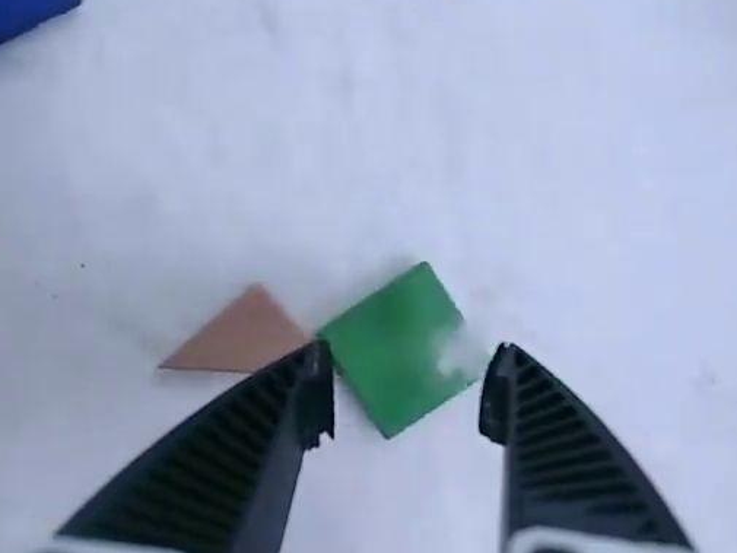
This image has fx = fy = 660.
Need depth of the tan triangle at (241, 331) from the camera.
6.9 inches
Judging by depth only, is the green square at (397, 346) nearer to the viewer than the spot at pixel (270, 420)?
no
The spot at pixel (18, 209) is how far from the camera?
7.0 inches
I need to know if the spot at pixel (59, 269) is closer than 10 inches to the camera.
yes
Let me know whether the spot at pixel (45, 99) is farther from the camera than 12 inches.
no
